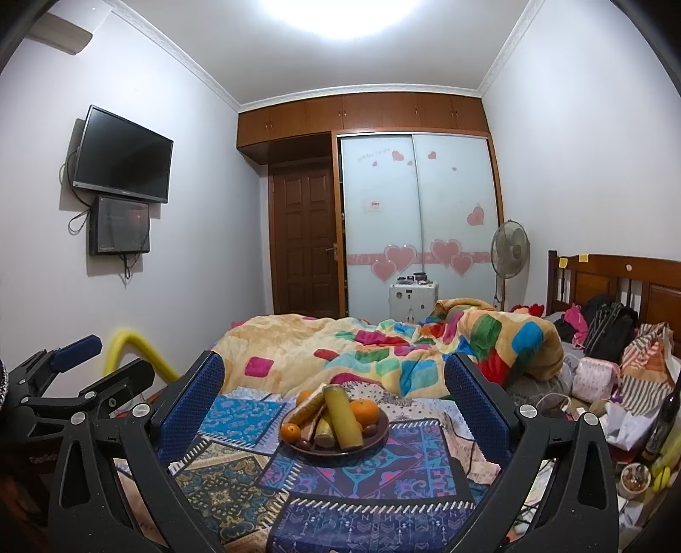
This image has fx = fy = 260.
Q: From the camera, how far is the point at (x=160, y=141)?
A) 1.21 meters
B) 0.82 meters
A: A
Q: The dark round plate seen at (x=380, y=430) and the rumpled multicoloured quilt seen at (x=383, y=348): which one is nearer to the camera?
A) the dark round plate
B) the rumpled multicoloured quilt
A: A
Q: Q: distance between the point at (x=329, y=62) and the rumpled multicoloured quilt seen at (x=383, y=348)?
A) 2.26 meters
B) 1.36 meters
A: A
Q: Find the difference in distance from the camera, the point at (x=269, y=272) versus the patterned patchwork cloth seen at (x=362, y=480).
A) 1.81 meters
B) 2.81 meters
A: B
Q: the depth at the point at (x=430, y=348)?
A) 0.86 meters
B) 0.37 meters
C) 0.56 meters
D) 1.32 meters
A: A
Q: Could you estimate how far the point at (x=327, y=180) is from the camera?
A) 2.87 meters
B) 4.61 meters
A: A
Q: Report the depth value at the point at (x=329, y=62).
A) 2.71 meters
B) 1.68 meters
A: B
